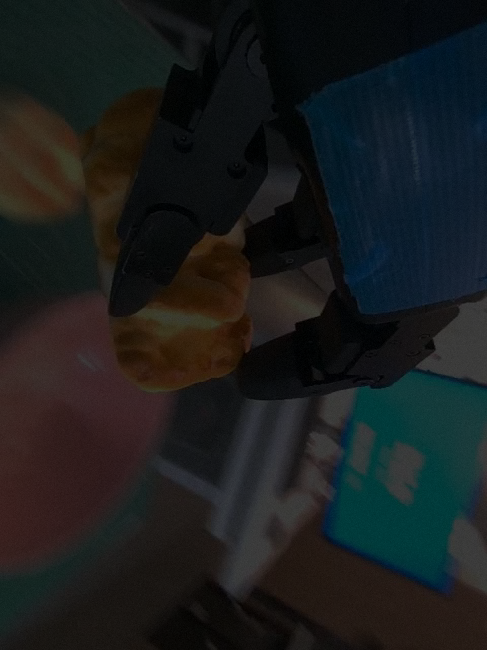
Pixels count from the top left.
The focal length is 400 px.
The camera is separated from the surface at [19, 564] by 0.3 m.
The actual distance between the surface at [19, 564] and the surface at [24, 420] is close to 0.1 m.
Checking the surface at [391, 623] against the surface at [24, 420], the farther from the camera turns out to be the surface at [391, 623].
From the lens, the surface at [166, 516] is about 2.4 m away.
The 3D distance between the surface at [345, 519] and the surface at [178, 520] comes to 1.7 m.
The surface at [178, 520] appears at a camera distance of 2.6 m.
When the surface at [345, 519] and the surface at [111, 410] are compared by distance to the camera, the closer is the surface at [111, 410].
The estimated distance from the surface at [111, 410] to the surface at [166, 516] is 2.3 m.
